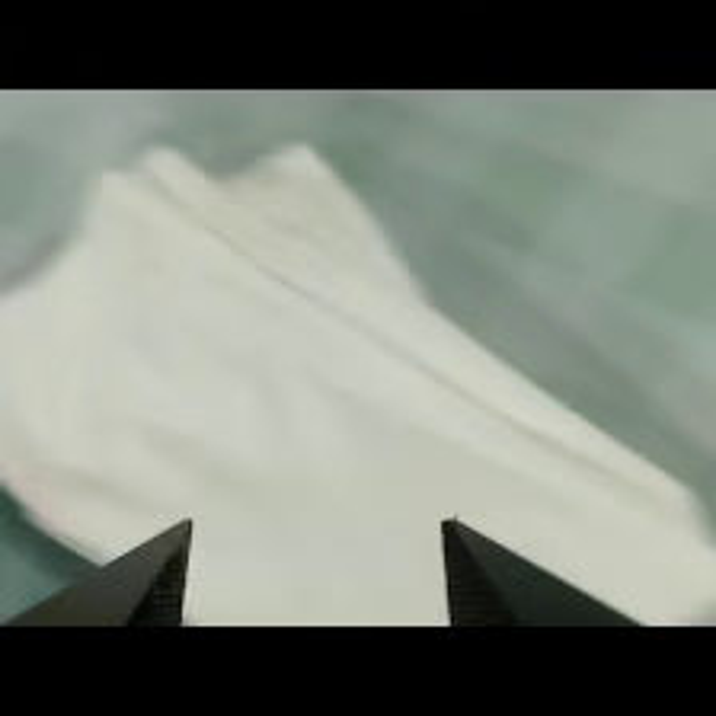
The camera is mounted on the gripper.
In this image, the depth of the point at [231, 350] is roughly 0.324 metres.
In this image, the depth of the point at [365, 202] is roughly 0.308 metres.
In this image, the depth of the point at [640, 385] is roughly 0.273 metres.
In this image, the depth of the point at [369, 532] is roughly 0.303 metres.
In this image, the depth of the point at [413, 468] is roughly 0.296 metres.
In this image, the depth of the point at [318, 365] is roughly 0.312 metres.
